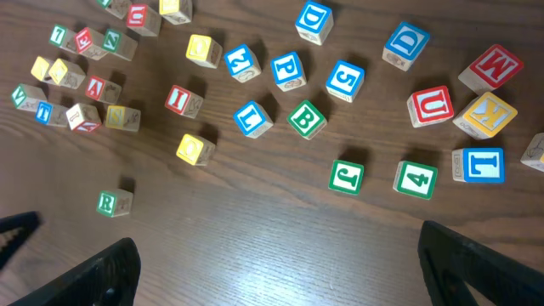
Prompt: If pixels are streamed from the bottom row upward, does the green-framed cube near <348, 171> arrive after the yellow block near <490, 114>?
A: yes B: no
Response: B

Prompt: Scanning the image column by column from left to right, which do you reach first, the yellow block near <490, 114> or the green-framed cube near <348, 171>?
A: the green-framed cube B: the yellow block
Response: A

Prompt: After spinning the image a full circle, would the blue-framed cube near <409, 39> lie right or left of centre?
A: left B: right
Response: B

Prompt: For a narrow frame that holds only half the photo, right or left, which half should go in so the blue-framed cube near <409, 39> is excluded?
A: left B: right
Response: A

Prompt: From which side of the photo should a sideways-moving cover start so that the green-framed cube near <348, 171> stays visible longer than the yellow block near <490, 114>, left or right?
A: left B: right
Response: B

